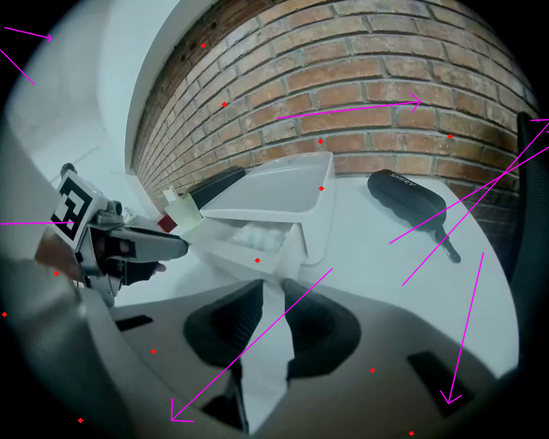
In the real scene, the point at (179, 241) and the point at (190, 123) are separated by 23 inches, point to point.
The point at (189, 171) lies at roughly 26 inches from the camera.
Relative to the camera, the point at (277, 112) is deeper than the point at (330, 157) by 2 inches.
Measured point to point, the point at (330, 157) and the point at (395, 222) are 7 inches apart.
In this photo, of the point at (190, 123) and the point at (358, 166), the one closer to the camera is the point at (358, 166).
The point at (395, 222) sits 6 inches from the camera.
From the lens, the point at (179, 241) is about 6 inches away.
